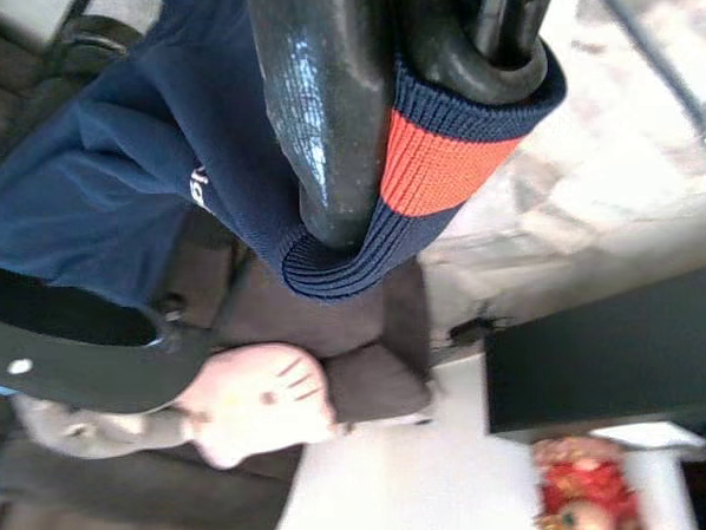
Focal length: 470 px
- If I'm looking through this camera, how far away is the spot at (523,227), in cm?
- Depth: 132.1 cm.
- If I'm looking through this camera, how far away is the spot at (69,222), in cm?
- Depth: 47.5 cm.
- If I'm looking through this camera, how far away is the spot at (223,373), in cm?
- Depth: 111.0 cm.
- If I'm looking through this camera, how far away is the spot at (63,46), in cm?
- Depth: 54.6 cm.
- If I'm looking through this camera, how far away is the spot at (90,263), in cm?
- Depth: 50.9 cm.
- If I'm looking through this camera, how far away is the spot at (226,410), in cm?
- Depth: 113.4 cm.
